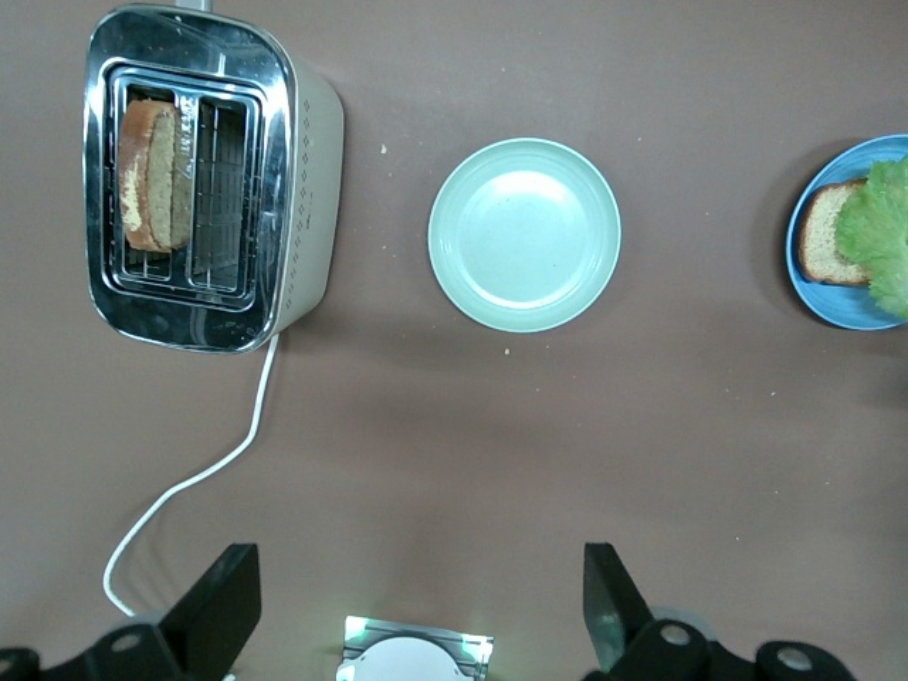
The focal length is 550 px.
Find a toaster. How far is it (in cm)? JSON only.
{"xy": [260, 126], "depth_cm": 39.5}
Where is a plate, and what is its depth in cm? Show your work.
Pixel: (525, 220)
Opposite edges: (524, 138), (524, 331)
Size in pixels = 331 - 138 = 193 px
True size ≈ 19.8 cm
Depth = focal length * true size / size in pixels = 550 * 19.8 / 193 = 56.4 cm
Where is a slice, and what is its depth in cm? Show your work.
Pixel: (825, 266)
Opposite edges: (830, 184), (833, 283)
Size in pixels = sqrt((833 - 830)^2 + (283 - 184)^2) = 99 px
True size ≈ 10.3 cm
Depth = focal length * true size / size in pixels = 550 * 10.3 / 99 = 57.2 cm
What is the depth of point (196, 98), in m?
0.392
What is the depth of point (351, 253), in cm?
60.0
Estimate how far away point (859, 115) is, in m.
0.557
